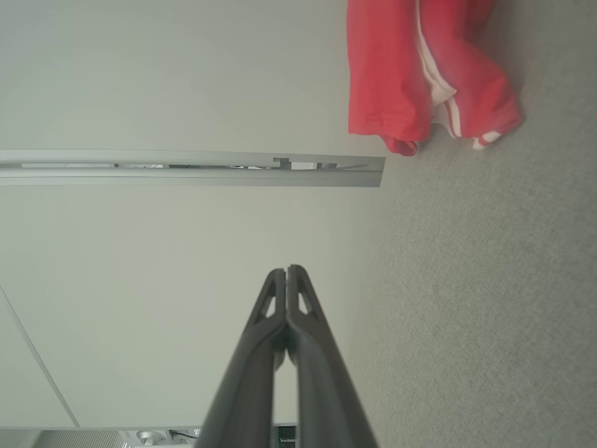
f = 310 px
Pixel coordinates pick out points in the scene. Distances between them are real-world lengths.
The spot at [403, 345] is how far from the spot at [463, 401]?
Estimated: 9.4 cm.
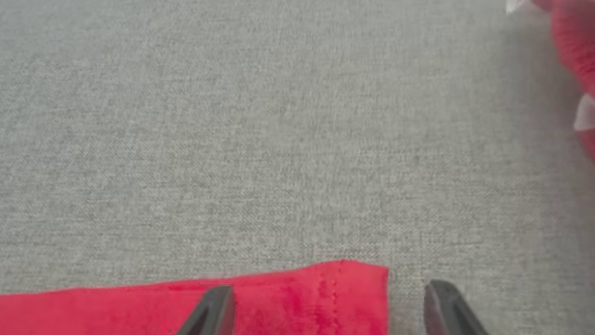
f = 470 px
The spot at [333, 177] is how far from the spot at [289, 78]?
Estimated: 4.6 cm.
